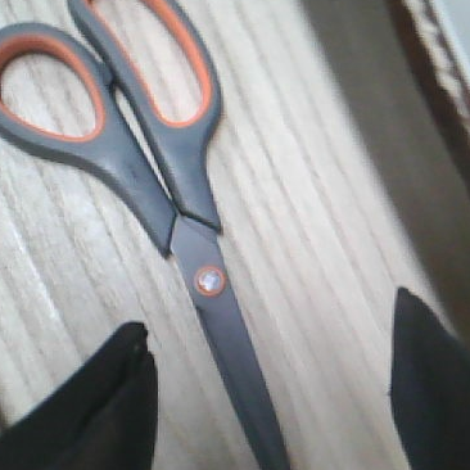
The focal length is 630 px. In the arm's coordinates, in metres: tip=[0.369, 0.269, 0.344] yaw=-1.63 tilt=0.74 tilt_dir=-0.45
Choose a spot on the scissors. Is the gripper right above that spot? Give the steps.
Scissors: pixel (182, 225)
Spot straight below the gripper: (188, 381)
Gap right in the picture ≈ -0.006 m
Gap up in the picture ≈ 0.046 m
Picture right, in the arm's axes = (cos(yaw), sin(yaw)) = (cos(-1.63), sin(-1.63)) = (-0.059, -0.998)
Picture up, in the arm's axes = (-sin(yaw), cos(yaw)) = (0.998, -0.059)
Move = gap right × picture right + gap up × picture up = -0.006 × (-0.059, -0.998) + 0.046 × (0.998, -0.059) = (0.046, 0.003) m
Target = tip + move = (0.369, 0.269) + (0.046, 0.003) = (0.415, 0.272) m
Distance to move = √(0.046² + 0.003²) = 0.046 m
Lined up (within 0.02 m)? 0.046 ≥ 0.02, so no
